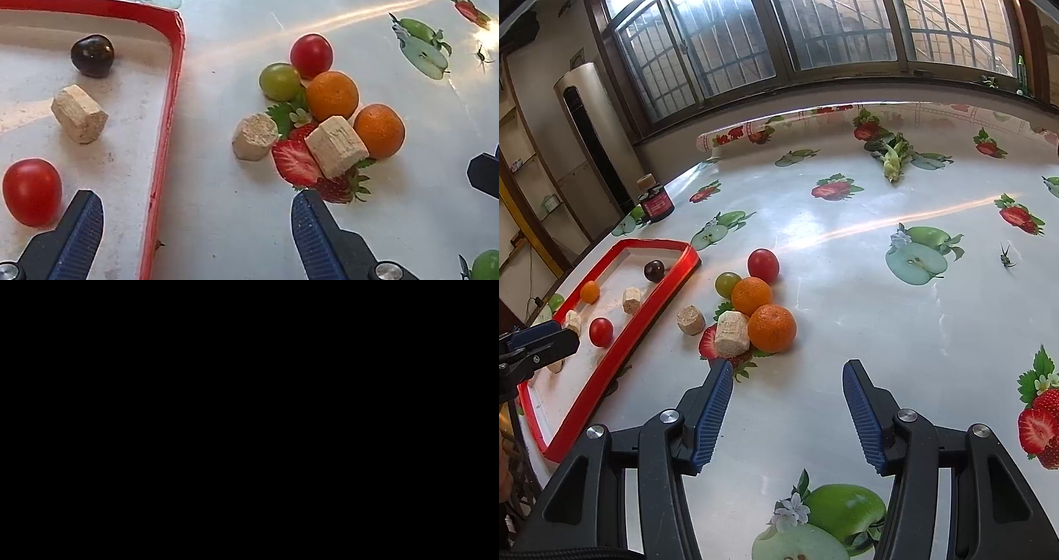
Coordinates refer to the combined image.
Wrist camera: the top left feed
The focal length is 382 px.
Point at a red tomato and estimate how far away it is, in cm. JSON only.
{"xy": [31, 190], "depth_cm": 16.7}
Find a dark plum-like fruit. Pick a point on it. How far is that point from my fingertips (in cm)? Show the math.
Where the fingertips would meet: at (195, 197), depth ≈ 13.1 cm
Dark plum-like fruit: at (92, 55), depth ≈ 24.0 cm
Ahead = object depth - fingertip depth = 24.0 - 13.1 = 10.9 cm
Right of the fingertips ≈ -6.7 cm
Down from the fingertips ≈ -6.3 cm
Total distance = √(ahead² + right² + down²) = √(10.9² + (-6.7)² + (-6.3)²) = 14.3 cm
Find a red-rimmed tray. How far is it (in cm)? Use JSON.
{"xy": [166, 125], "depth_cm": 22.2}
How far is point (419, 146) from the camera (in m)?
0.25
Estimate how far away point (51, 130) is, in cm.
22.0
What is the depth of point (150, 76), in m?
0.26
